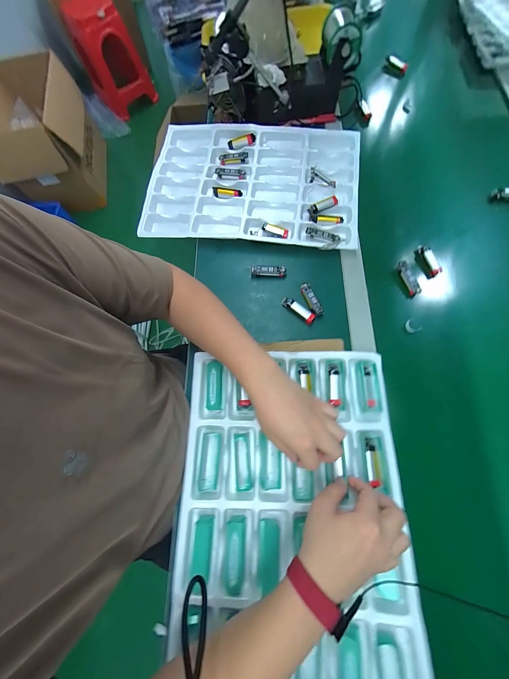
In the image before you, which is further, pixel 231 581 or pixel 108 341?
pixel 231 581

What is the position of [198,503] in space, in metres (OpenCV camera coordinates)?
(-0.082, 0.238, 0.343)

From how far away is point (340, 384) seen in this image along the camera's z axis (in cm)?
38.4

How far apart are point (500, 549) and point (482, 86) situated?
113.5cm

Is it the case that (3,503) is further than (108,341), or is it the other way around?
(108,341)

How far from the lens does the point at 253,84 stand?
526mm

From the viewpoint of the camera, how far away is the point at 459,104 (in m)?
0.778

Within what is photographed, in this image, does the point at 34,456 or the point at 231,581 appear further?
the point at 231,581

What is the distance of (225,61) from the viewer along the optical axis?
0.519 meters

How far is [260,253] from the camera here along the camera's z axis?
48.5 centimetres

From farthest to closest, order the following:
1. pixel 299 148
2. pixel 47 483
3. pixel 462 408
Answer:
1. pixel 299 148
2. pixel 462 408
3. pixel 47 483

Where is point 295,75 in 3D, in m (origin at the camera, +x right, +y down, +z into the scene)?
(0.094, -0.610, 0.546)

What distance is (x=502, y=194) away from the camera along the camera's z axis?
0.497 m

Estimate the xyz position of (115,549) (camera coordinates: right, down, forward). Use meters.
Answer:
(-0.152, 0.230, 0.259)

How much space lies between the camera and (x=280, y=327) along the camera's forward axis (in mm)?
439

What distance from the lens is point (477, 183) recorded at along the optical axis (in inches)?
28.01

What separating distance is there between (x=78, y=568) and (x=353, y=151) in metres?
0.796

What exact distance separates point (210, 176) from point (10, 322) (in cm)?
54.1

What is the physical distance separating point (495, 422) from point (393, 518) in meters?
0.368

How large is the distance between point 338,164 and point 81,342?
62.5 cm

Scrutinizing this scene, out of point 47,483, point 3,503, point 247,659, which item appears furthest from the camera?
point 247,659

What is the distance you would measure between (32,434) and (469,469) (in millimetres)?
669

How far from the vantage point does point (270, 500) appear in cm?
34.6
